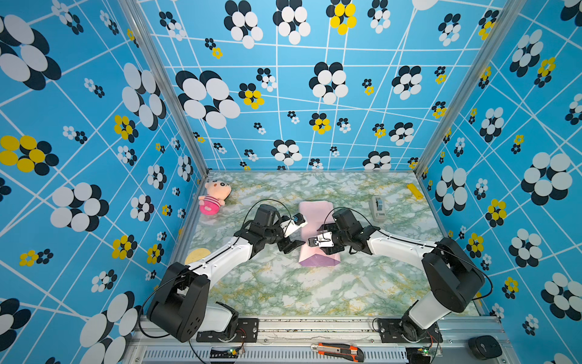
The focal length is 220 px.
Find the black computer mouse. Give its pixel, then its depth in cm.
(484, 347), 69.4 cm
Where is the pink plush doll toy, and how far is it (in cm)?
(217, 191), 105.6 cm
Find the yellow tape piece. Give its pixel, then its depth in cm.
(417, 193), 111.8 cm
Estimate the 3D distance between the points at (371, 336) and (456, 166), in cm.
78.3
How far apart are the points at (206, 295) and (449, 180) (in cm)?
107.7
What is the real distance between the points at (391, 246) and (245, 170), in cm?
92.6
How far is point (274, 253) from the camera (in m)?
0.93
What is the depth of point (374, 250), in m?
0.63
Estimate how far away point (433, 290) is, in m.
0.49
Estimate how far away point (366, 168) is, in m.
1.25
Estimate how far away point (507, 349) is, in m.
0.72
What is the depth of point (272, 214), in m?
0.70
